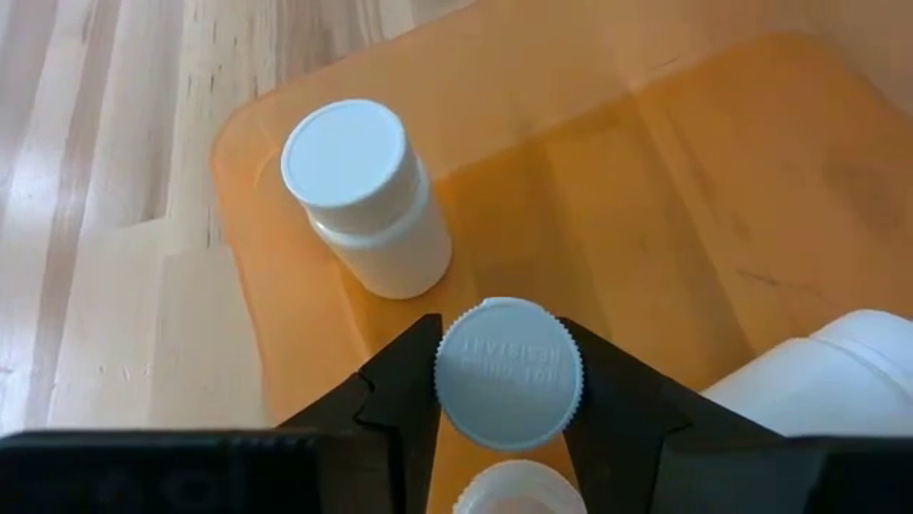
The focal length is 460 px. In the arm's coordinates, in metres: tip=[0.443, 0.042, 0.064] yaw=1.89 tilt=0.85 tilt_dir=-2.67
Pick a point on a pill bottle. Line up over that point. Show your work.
Pill bottle: at (509, 374)
Spot straight below the gripper: (502, 341)
Offset right in the picture ≈ 0.003 m
Offset up in the picture ≈ -0.014 m
Picture right, in the arm's axes = (cos(yaw), sin(yaw)) = (cos(1.89), sin(1.89)) = (-0.314, 0.949)
Picture up, in the arm's axes = (-sin(yaw), cos(yaw)) = (-0.949, -0.314)
Move = offset right × picture right + offset up × picture up = 0.003 × (-0.314, 0.949) + (-0.014) × (-0.949, -0.314) = (0.012, 0.007) m
New position = tip + move = (0.443, 0.042) + (0.012, 0.007) = (0.455, 0.049) m
Length of the move = √(0.012² + 0.007²) = 0.014 m
Lined up to begin with (within 0.02 m)? 0.014 < 0.02, so yes
